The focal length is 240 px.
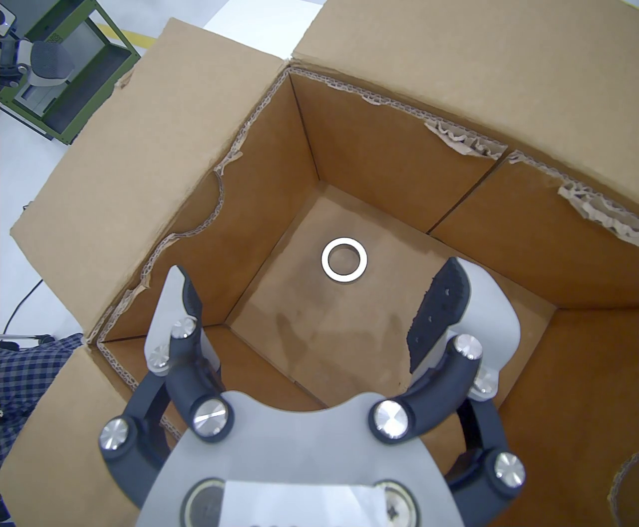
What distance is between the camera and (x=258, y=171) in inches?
7.66

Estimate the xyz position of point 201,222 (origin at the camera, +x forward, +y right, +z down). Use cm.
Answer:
(17.4, -8.0, -2.3)

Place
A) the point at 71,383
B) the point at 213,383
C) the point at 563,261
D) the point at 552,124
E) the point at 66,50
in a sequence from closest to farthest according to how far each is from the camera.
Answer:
the point at 213,383 → the point at 552,124 → the point at 71,383 → the point at 563,261 → the point at 66,50

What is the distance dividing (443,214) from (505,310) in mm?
159

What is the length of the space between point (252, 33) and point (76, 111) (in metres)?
1.408

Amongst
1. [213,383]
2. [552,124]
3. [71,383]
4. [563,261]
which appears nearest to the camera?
[213,383]

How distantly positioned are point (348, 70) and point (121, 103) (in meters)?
0.174

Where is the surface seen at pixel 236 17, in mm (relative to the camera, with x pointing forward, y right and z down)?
(412, -135, -439)

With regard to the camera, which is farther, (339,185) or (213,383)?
(339,185)

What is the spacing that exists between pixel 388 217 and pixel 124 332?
267 mm

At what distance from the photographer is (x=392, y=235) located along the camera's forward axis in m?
0.273

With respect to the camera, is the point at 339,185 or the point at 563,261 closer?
the point at 563,261

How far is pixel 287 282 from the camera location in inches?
11.18

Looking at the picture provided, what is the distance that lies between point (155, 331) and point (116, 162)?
0.148m

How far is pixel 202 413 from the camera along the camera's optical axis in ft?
0.180

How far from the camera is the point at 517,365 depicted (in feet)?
0.736

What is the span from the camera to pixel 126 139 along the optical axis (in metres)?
0.168

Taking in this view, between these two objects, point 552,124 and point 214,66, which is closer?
point 552,124

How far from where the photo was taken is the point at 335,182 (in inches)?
11.23

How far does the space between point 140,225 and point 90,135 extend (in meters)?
0.096

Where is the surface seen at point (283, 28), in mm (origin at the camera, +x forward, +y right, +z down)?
(391, -46, -390)

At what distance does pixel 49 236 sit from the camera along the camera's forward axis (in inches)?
6.40

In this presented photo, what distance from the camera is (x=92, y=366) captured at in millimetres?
134
